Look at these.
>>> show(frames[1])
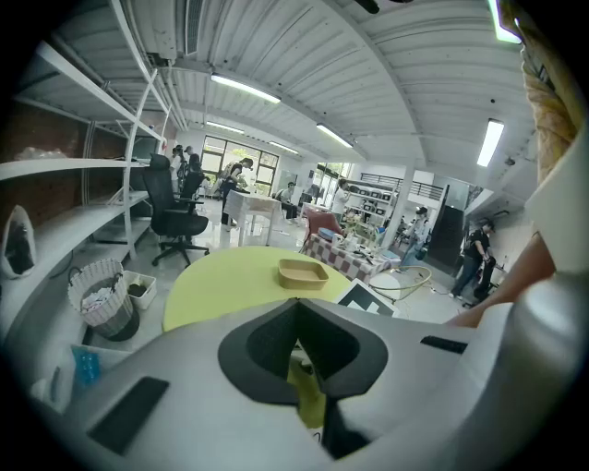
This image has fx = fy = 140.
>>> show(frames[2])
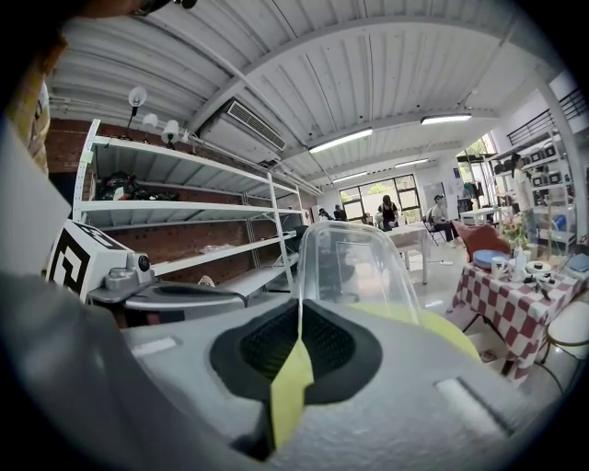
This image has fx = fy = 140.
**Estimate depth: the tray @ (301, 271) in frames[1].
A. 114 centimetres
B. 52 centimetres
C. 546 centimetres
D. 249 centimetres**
B

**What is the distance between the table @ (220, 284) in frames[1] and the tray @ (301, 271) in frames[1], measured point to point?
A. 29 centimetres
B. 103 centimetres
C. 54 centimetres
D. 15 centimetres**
A

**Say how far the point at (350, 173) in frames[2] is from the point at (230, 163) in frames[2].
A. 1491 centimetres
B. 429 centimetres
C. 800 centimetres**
B

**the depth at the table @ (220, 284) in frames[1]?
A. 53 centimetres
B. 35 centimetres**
B

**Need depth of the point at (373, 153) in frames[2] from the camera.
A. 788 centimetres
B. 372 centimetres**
B

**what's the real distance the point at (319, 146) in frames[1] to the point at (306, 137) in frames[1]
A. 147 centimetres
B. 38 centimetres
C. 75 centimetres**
C

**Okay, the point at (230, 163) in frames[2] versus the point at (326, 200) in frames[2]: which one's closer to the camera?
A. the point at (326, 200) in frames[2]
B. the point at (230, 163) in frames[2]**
B

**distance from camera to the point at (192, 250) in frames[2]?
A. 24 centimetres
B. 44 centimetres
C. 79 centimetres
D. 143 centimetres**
D

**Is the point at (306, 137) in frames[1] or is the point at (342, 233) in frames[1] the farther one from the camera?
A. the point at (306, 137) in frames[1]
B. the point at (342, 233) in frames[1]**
A

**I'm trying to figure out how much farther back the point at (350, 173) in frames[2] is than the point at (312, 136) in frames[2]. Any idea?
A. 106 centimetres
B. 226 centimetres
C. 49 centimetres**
B

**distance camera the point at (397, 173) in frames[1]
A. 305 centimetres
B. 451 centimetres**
B

